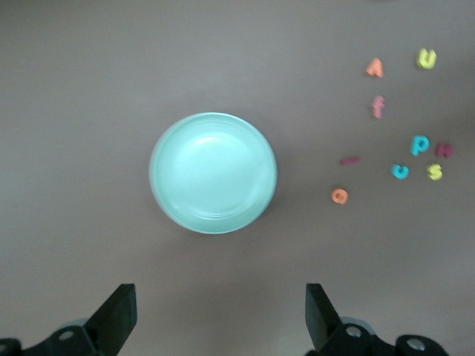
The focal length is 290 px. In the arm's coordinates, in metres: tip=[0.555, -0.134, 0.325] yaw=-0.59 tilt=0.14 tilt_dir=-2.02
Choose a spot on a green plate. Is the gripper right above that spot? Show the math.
Green plate: at (213, 170)
Where the gripper would land: (229, 174)
Error right in the image: about -0.026 m
Error up in the image: about 0.008 m
Image right, in the arm's axes = (cos(yaw), sin(yaw)) = (cos(-0.59), sin(-0.59)) = (0.831, -0.556)
Image up, in the arm's axes = (-sin(yaw), cos(yaw)) = (0.556, 0.831)
Move = error right * image right + error up * image up = -0.026 * (0.831, -0.556) + 0.008 * (0.556, 0.831) = (-0.017, 0.021) m
Goal = tip + move = (0.555, -0.134) + (-0.017, 0.021) = (0.538, -0.113) m
Distance to move = sqrt((-0.017)^2 + 0.021^2) = 0.027 m
Lined up (within 0.02 m)? 0.027 >= 0.02, so no
